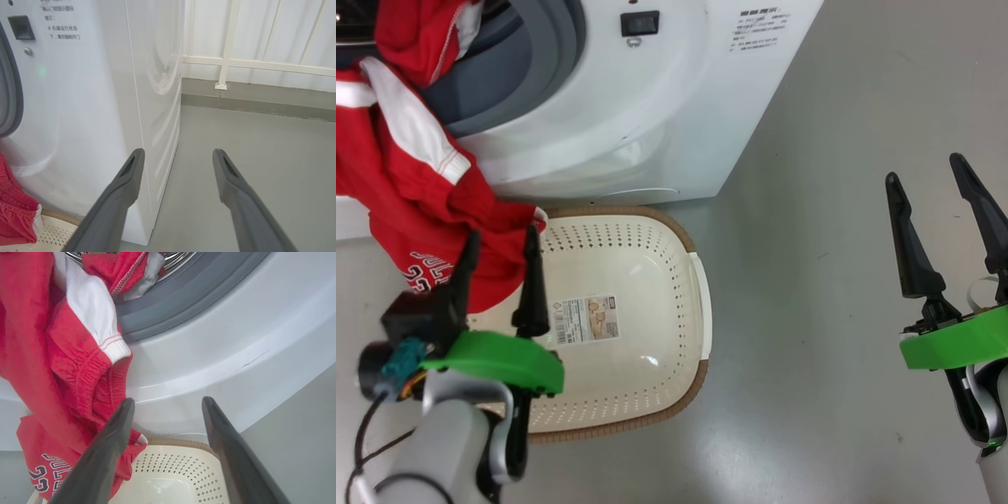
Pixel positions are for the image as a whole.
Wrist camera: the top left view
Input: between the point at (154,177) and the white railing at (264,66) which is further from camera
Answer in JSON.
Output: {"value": "white railing at (264,66)"}
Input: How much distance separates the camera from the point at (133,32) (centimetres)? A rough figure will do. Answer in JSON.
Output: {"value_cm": 18}
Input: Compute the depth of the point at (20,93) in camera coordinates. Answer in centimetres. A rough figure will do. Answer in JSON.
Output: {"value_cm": 22}
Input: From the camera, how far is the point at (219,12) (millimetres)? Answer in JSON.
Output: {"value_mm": 786}
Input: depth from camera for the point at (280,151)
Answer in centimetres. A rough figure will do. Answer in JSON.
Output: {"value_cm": 66}
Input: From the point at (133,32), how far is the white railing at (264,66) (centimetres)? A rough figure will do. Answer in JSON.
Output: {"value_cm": 87}
